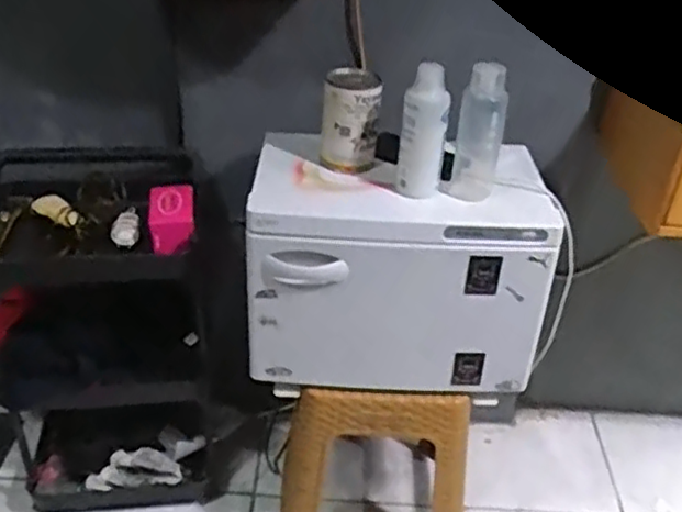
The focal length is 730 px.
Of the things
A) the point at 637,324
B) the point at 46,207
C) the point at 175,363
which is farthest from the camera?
the point at 637,324

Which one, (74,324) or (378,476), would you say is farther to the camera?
(378,476)

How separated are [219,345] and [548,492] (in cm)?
80.4

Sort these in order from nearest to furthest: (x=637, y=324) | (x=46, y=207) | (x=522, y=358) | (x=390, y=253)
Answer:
(x=390, y=253), (x=522, y=358), (x=46, y=207), (x=637, y=324)

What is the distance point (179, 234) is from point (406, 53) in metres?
0.491

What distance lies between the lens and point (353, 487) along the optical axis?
1644 millimetres

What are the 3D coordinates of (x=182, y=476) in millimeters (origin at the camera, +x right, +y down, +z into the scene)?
(-322, 448, 1489)

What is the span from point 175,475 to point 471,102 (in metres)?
0.959

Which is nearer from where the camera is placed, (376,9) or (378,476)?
(376,9)

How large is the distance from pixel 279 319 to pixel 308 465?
11.36 inches

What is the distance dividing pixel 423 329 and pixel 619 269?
63.2cm

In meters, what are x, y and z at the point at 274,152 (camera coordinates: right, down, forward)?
(-0.110, -0.171, 1.207)

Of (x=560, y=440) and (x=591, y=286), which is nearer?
(x=591, y=286)

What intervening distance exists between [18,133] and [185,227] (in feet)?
1.655

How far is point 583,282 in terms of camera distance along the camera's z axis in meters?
1.581

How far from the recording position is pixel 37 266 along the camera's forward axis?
126.6 centimetres

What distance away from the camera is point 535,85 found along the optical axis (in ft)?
4.297

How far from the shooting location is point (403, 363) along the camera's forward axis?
1171 mm

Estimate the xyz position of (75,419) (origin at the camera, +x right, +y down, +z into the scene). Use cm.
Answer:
(-56.4, 34.6, 155.4)

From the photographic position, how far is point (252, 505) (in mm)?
1539

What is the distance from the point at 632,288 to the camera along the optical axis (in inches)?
62.72

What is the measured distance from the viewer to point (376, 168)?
1.196 meters

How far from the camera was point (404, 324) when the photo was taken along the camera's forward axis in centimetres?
112.7
